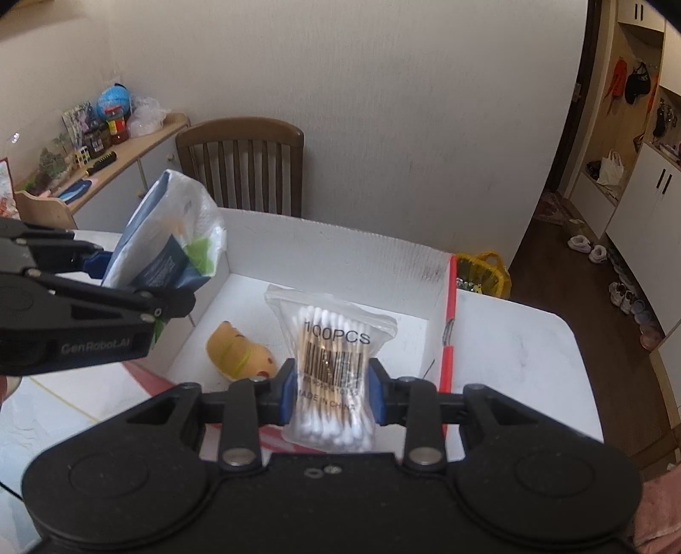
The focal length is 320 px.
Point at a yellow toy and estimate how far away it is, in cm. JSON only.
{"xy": [238, 351], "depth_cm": 29.6}
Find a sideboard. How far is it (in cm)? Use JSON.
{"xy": [124, 158], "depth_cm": 72.4}
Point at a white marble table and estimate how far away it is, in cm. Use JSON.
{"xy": [510, 340], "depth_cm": 37.0}
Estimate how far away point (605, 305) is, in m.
1.45
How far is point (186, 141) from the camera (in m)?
0.91
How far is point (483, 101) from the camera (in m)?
0.77
